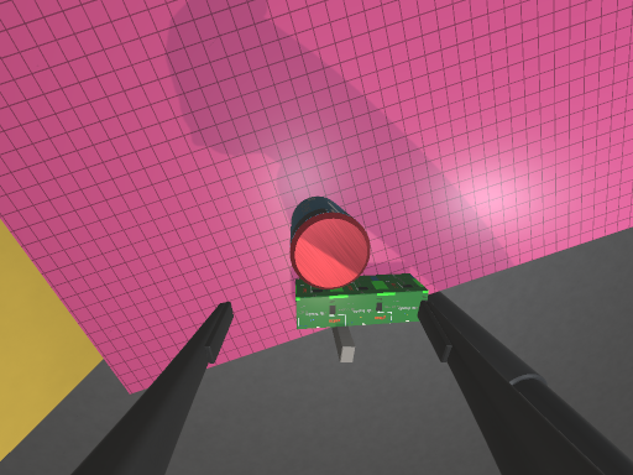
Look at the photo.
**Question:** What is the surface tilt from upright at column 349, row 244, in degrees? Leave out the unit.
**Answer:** 90

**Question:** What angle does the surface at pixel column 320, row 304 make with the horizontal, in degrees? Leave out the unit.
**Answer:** 0

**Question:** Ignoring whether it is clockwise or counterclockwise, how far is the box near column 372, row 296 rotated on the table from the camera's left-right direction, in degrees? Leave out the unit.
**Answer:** 0

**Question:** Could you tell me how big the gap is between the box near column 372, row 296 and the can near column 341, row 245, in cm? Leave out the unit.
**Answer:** 4.5

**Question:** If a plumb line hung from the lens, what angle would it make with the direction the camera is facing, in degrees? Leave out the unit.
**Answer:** 17

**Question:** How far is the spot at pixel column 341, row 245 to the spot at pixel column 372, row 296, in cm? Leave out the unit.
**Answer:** 12.5

